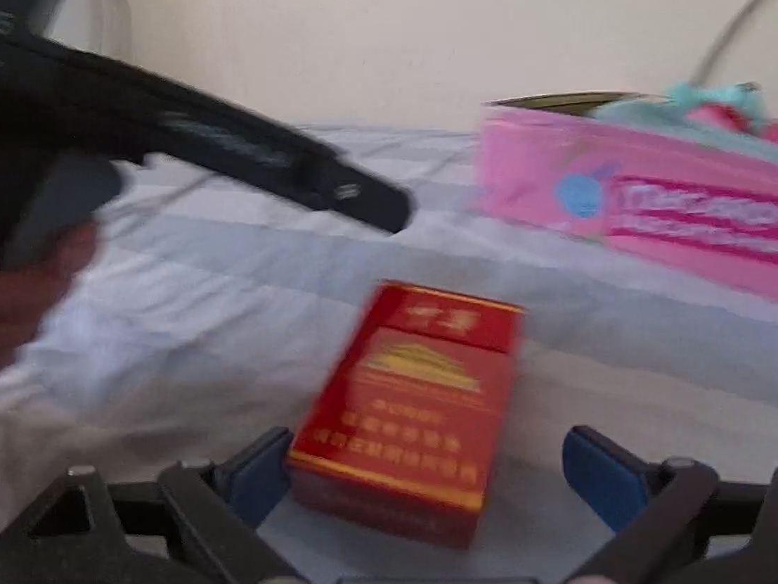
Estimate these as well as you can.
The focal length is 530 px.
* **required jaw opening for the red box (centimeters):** 4.8
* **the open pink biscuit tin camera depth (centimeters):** 24.1
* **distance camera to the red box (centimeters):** 13.4
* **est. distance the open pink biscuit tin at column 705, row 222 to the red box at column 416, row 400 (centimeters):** 19.2
